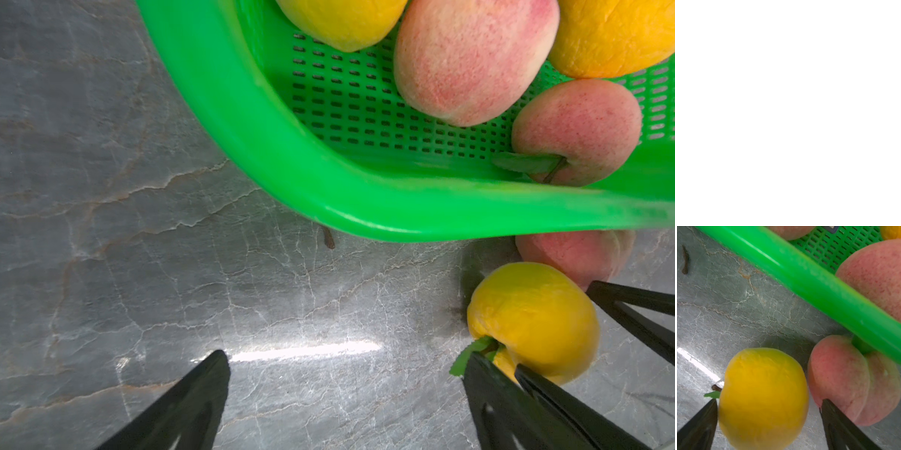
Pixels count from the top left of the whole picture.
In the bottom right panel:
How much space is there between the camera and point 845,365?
104 mm

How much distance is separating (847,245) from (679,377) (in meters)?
0.248

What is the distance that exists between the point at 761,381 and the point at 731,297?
0.103 m

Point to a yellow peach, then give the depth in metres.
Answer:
(763, 396), 0.086 metres

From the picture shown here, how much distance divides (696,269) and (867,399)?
8.01 inches

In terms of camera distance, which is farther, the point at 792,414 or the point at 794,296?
the point at 794,296

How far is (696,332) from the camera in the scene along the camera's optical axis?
13.1 centimetres

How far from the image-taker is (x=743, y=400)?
83 millimetres

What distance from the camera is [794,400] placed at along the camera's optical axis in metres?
0.094

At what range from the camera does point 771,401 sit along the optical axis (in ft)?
0.284

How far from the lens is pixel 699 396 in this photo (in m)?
0.133

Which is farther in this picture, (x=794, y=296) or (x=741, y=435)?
(x=794, y=296)

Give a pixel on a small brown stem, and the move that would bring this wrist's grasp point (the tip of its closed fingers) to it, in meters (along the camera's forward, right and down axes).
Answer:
(686, 260), offset (0.031, -0.102, -0.132)

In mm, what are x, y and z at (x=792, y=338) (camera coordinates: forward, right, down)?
(157, 3, 0)

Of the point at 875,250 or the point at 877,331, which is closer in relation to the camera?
the point at 877,331

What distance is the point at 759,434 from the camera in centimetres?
8.3

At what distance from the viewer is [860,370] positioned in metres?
0.102

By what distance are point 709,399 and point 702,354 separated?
50 mm

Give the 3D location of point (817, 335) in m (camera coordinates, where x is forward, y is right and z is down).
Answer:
(0.164, 0.034, -0.003)
